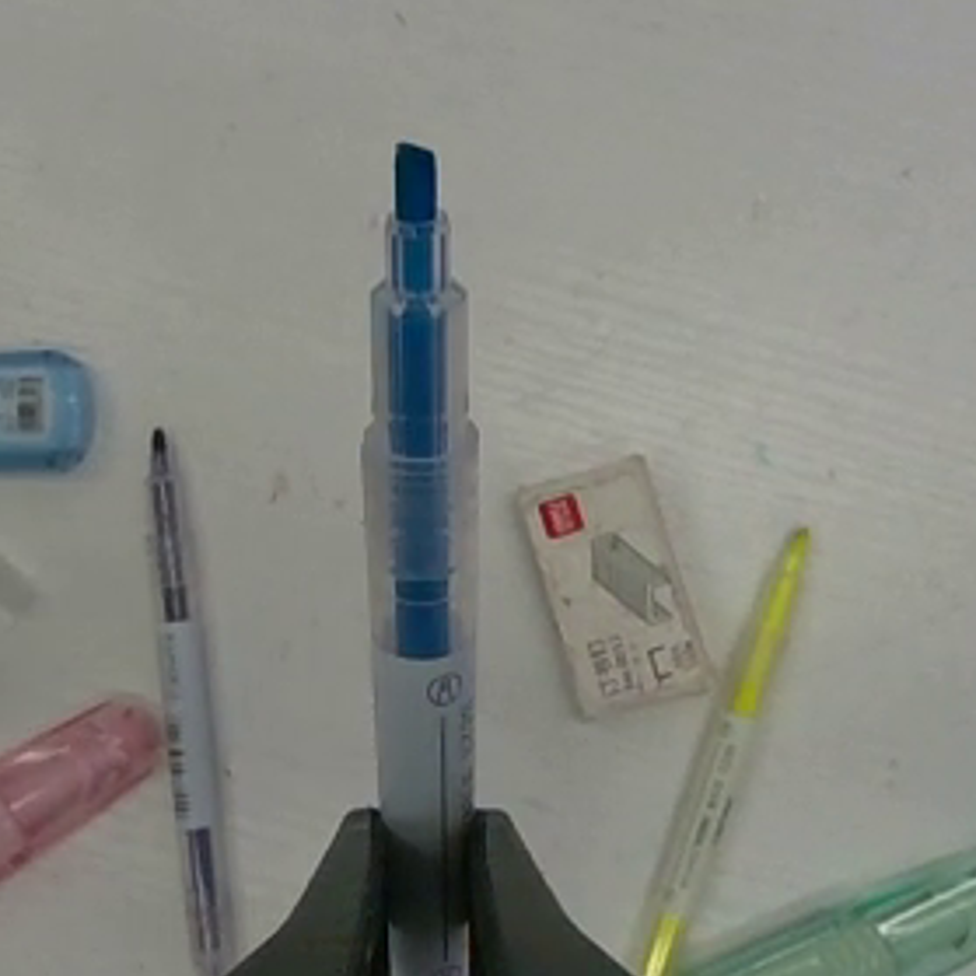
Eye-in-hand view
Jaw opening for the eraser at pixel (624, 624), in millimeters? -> 29 mm.
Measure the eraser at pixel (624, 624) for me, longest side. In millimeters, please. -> 52 mm.
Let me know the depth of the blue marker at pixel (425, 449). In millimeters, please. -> 117 mm.
